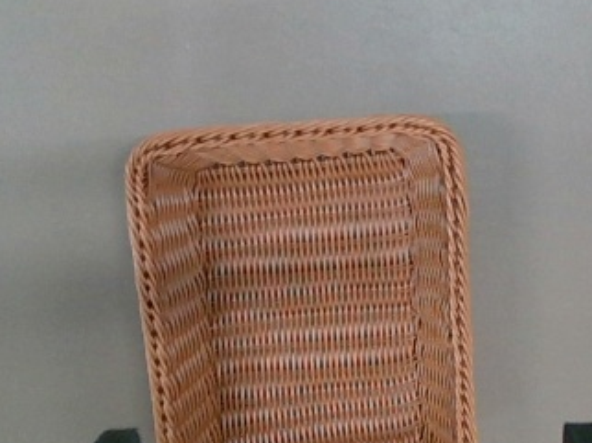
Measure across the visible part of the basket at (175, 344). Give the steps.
True size ≈ 24.2 cm
Edges: (146, 347), (469, 326)
Apparent size = √((469 - 146)² + (347 - 326)²) = 324 px
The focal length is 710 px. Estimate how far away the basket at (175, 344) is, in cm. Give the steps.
Depth = focal length · true size / apparent size = 710 · 24.2 / 324 = 53.0 cm
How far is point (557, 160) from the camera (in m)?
0.58
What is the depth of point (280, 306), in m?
0.58
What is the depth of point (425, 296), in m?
0.57
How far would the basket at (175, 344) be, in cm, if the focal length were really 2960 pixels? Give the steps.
Depth = focal length · true size / apparent size = 2960 · 24.2 / 324 = 221.1 cm
